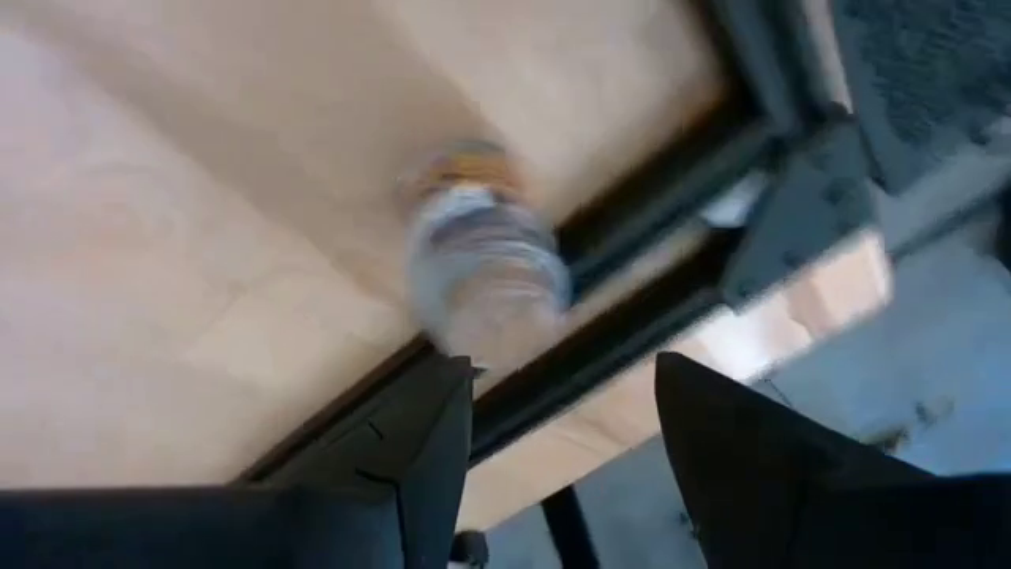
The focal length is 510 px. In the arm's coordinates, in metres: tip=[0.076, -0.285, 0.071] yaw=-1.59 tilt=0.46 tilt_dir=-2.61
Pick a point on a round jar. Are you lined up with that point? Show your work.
Round jar: pixel (481, 260)
Going straight down, the gripper lands at: (506, 250)
Error right in the picture ≈ -0.008 m
Error up in the picture ≈ -0.001 m
Picture right, in the arm's axes = (cos(yaw), sin(yaw)) = (cos(-1.59), sin(-1.59)) = (-0.019, -1.000)
Picture up, in the arm's axes = (-sin(yaw), cos(yaw)) = (1.000, -0.019)
Move = error right · picture right + error up · picture up = -0.008 · (-0.019, -1.000) + (-0.001) · (1.000, -0.019) = (-0.001, 0.008) m
Goal = tip + move = (0.076, -0.285) + (-0.001, 0.008) = (0.075, -0.277) m
Length of the move = √((-0.001)² + 0.008²) = 0.008 m
Lined up (within 0.02 m)? 0.008 < 0.02, so yes
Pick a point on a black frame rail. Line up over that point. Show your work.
Black frame rail: pixel (634, 342)
Going straight down, the gripper lands at: (506, 250)
Error right in the picture ≈ 0.061 m
Error up in the picture ≈ -0.078 m
Picture right, in the arm's axes = (cos(yaw), sin(yaw)) = (cos(-1.59), sin(-1.59)) = (-0.019, -1.000)
Picture up, in the arm's axes = (-sin(yaw), cos(yaw)) = (1.000, -0.019)
Move = error right · picture right + error up · picture up = 0.061 · (-0.019, -1.000) + (-0.078) · (1.000, -0.019) = (-0.079, -0.060) m
Goal = tip + move = (0.076, -0.285) + (-0.079, -0.060) = (-0.003, -0.345) m
Length of the move = √((-0.079)² + (-0.060)²) = 0.099 m
Lined up before moving (within 0.02 m)? 0.099 ≥ 0.02, so no
